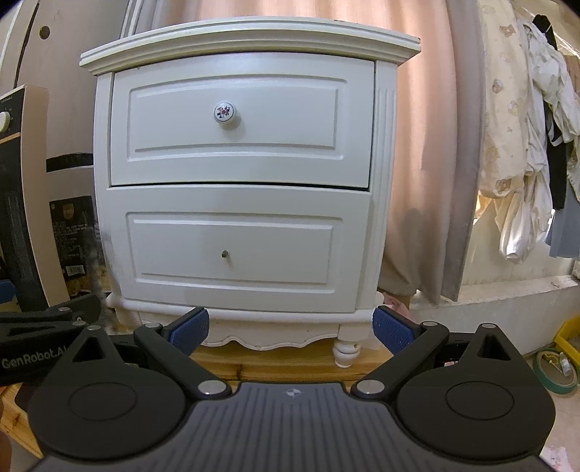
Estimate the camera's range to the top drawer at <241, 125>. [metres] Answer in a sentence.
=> From where the picture was taken, the top drawer at <241, 125> is about 0.337 metres away.
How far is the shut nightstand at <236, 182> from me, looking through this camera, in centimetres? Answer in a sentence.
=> The depth of the shut nightstand at <236, 182> is 36.4 centimetres.
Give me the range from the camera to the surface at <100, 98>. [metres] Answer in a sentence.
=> From the lens, the surface at <100, 98> is about 0.301 metres away.
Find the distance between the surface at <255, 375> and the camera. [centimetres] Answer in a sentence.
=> The surface at <255, 375> sits 46.3 centimetres from the camera.
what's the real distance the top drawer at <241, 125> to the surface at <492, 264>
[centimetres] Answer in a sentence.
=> Going straight from the top drawer at <241, 125> to the surface at <492, 264> covers 133.9 centimetres.
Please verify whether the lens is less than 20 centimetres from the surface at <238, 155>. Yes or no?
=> No
